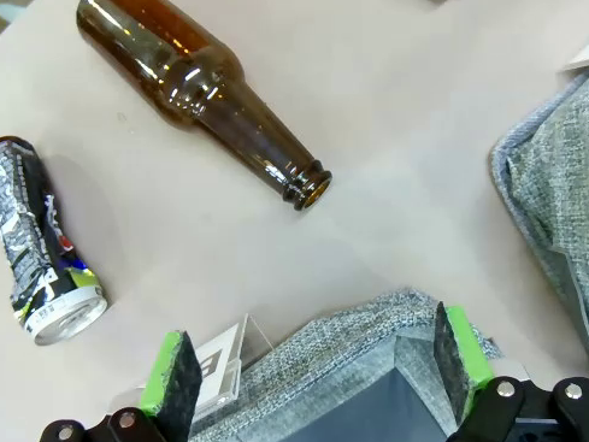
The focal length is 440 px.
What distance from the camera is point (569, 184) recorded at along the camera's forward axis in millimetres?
158

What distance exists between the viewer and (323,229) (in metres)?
0.245

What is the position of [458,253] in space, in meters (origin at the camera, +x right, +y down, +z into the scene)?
(0.092, 0.018, 0.233)

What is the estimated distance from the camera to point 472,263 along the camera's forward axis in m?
0.231

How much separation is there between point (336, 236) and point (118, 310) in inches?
5.75

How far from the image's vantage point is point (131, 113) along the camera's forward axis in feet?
0.887

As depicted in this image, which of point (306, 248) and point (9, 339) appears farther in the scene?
point (9, 339)

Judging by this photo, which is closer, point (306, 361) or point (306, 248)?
point (306, 361)

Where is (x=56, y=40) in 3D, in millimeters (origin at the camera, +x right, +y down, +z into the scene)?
(-188, -142, 288)

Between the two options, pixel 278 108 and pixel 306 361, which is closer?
pixel 306 361

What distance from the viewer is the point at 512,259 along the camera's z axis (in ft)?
0.745

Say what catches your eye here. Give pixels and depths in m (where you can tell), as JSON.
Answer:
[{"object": "dented black can", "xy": [30, 243], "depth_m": 0.228}, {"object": "brown glass bottle", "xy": [200, 86]}]

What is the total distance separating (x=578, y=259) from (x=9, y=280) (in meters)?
0.358

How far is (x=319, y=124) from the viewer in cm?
25.0

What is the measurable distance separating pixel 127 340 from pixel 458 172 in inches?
8.94

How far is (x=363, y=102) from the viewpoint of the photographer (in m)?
0.247

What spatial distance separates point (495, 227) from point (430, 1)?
147 millimetres

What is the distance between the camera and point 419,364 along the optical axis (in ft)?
0.722
